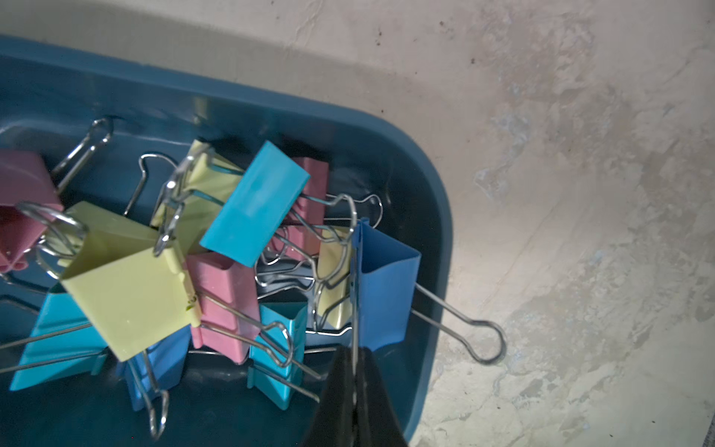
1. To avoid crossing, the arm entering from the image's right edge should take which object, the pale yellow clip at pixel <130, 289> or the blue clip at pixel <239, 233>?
the blue clip
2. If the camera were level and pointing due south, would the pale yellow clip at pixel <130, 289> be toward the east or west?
east
